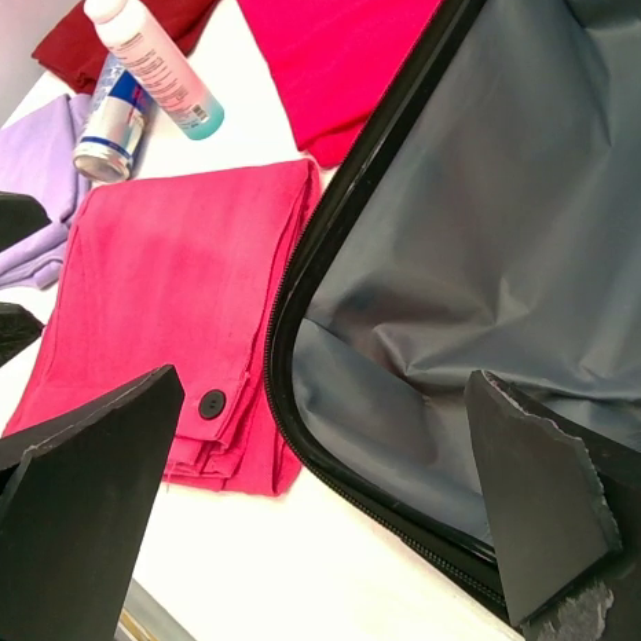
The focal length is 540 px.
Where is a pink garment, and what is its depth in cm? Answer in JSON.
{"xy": [174, 266], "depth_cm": 41.9}
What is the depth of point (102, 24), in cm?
40.2
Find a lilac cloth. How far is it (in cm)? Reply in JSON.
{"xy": [24, 157], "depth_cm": 56.7}
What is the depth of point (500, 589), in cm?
17.7
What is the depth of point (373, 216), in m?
0.285
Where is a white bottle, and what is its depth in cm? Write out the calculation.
Pixel: (128, 29)
Opposite edges: (130, 73), (170, 39)
Apparent size = √((170 − 130)² + (73 − 39)²) = 52 px
Actual size ≈ 4.3 cm
Distance = focal length × actual size ÷ apparent size = 540 × 4.3 ÷ 52 = 44.7 cm
